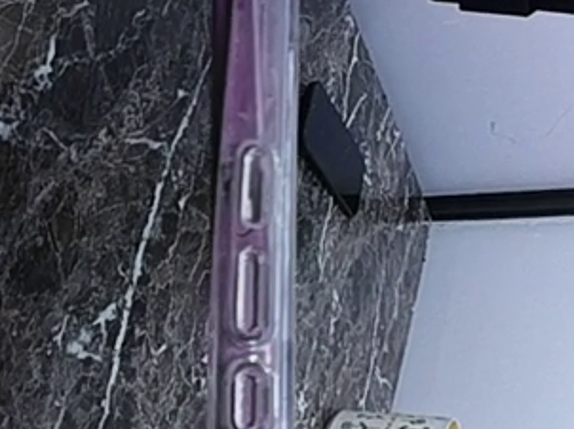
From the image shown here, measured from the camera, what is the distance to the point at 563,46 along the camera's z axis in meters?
0.721

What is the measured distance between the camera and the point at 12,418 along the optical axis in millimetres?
287

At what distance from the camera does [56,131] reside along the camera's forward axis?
1.040ft

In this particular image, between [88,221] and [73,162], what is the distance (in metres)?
0.033

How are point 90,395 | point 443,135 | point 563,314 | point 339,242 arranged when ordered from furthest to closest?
point 443,135, point 563,314, point 339,242, point 90,395

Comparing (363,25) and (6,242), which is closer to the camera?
(6,242)

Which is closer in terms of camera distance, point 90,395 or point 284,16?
point 284,16

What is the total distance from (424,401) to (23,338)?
0.629 meters

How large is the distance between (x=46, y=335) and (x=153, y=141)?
13.8 cm

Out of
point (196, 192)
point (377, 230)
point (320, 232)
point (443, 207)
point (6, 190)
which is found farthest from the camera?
point (443, 207)

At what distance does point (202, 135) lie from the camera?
0.436 metres

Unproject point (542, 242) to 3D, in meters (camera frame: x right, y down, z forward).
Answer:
(0.370, 0.044, 0.896)

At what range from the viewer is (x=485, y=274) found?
2.959ft

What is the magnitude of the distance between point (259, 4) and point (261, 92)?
0.054 ft

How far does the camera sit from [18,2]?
29.1 cm

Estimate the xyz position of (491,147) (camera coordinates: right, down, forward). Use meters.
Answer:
(0.288, -0.091, 0.884)

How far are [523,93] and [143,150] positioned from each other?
22.84 inches

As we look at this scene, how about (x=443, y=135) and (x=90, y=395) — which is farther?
(x=443, y=135)

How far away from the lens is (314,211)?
1.946 ft

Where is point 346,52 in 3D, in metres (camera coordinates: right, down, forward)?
(0.065, -0.172, 0.675)

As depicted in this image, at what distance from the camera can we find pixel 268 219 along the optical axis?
0.085m

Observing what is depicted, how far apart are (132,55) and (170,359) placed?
0.189 metres

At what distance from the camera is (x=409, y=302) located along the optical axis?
848 mm
